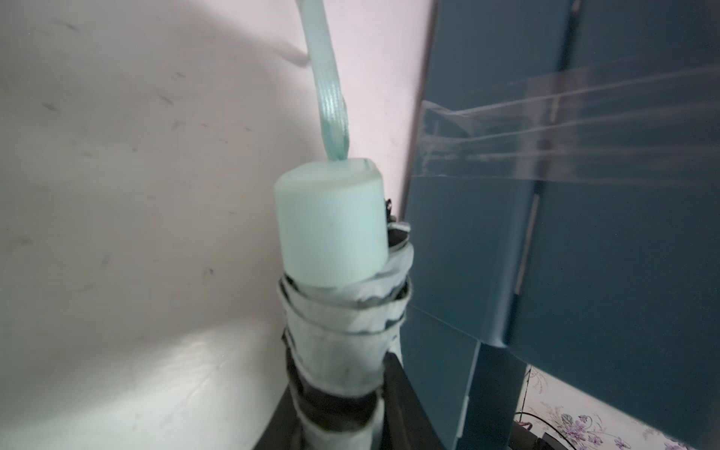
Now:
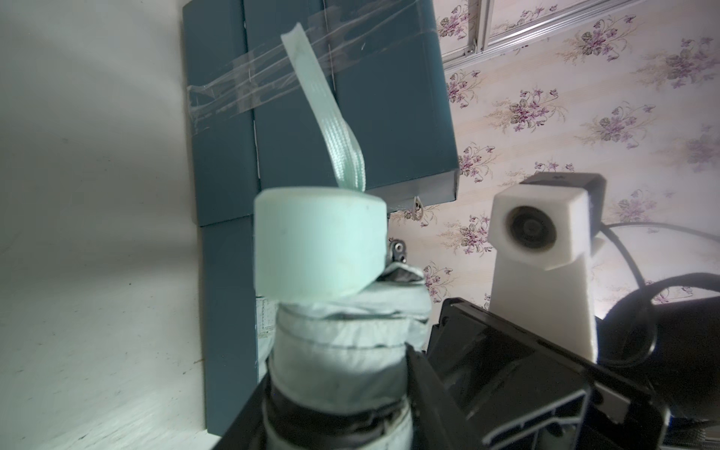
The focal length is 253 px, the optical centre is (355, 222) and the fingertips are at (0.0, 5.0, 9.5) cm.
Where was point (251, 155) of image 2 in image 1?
[515, 252]
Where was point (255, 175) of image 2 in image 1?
[511, 287]
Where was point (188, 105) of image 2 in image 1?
[419, 129]
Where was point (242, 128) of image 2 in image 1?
[511, 204]
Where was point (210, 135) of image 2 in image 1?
[445, 189]
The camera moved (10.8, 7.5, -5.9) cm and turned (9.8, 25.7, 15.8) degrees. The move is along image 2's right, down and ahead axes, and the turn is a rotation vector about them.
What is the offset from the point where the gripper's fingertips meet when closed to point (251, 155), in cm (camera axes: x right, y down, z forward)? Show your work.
Same point in image 1: (515, 252)
Lens distortion: small
With the camera's turn undone = (515, 252) rotated by (-9.8, -25.7, -15.8) degrees = (394, 264)
Shift in x = 394 − 251 = 143 px
Pixels from centre = 394 − 355 = 39 px
Depth = (focal length × move right − pixels from centre × move ahead) / shift = (253 × 10.8 − 39 × (-5.9)) / 143 = (2732.4 − (-230.1)) / 143 = 2962.5 / 143 = 20.7 cm
Right of the camera ≈ -8.5 cm
Down from the camera ≈ -5.2 cm
From the fingertips = (right, down, depth) − fingertips = (-8.5, -5.2, 20.7) − (0.0, 5.0, 9.5) = (-8.5, -10.2, 11.2) cm
If I closed now, would that point be between the fingertips? no
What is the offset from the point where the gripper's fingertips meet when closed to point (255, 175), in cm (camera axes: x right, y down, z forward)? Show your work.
Same point in image 1: (511, 287)
Lens distortion: small
With the camera's turn undone = (511, 287) rotated by (-9.8, -25.7, -15.8) degrees = (401, 295)
Shift in x = 401 − 255 = 146 px
Pixels from centre = 401 − 355 = 46 px
Depth = (focal length × move right − pixels from centre × move ahead) / shift = (253 × 10.8 − 46 × (-5.9)) / 146 = (2732.4 − (-271.4)) / 146 = 3003.8 / 146 = 20.6 cm
Right of the camera ≈ -8.1 cm
Down from the camera ≈ -3.5 cm
From the fingertips = (right, down, depth) − fingertips = (-8.1, -3.5, 20.6) − (0.0, 5.0, 9.5) = (-8.1, -8.5, 11.1) cm
If I closed now, would that point be between the fingertips? no
